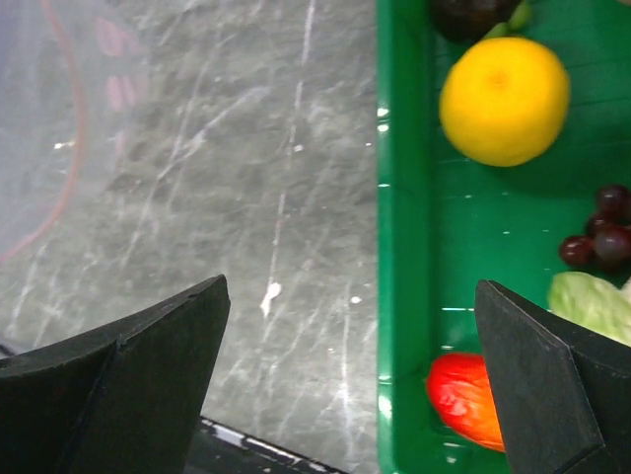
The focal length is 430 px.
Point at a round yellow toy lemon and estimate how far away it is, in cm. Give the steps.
Pixel: (503, 104)
Edge pixels: (484, 163), (525, 39)
Size in the image = sqrt((525 - 484)^2 + (163 - 39)^2) = 131 px
Actual size ≈ 7.3 cm
Distance from the camera = focal length * actual size / size in the image = 430 * 7.3 / 131 = 24.0 cm
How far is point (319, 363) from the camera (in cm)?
35.0
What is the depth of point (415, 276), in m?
0.293
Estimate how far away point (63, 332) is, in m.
0.490
